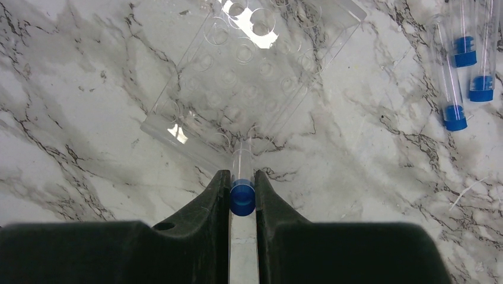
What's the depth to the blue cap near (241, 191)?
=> around 12.3 centimetres
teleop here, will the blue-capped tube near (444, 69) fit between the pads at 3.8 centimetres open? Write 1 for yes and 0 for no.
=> 1
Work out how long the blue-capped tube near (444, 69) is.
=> around 8.4 centimetres
